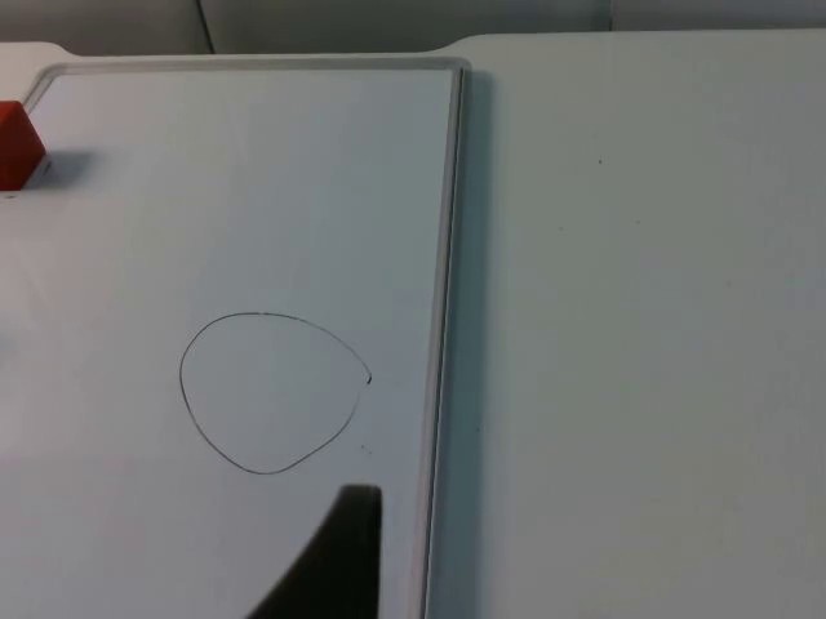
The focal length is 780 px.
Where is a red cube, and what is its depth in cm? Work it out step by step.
Pixel: (21, 147)
Endpoints: (22, 106), (22, 186)
Size in pixels = 186 − 106 = 80 px
Actual size ≈ 6.0 cm
Distance = focal length × actual size / size in pixels = 780 × 6.0 / 80 = 58.5 cm
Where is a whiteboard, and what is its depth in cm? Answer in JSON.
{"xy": [241, 216], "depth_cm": 57.3}
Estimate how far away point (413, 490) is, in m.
0.418
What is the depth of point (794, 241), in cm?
52.0
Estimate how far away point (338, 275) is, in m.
0.526
